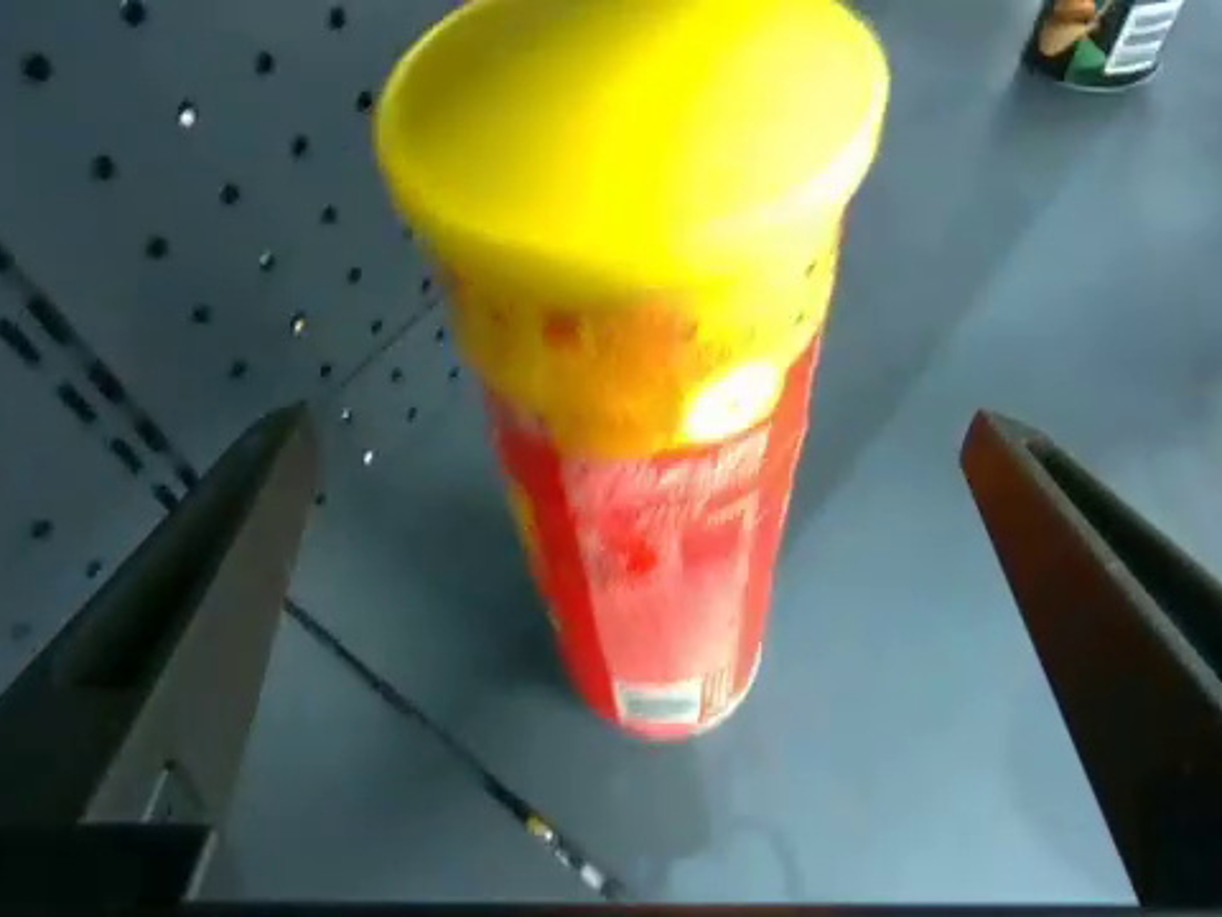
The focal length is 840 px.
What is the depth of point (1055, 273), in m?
0.369
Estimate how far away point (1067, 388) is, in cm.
33.1
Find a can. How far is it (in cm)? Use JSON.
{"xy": [1103, 54], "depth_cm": 41.1}
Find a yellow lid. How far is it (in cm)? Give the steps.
Position in the image: (627, 138)
Edges: (378, 143), (877, 143)
Size in pixels = 877 − 378 = 499 px
Actual size ≈ 6.7 cm
Distance = focal length × actual size / size in pixels = 840 × 6.7 / 499 = 11.3 cm
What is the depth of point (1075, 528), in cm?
9.7
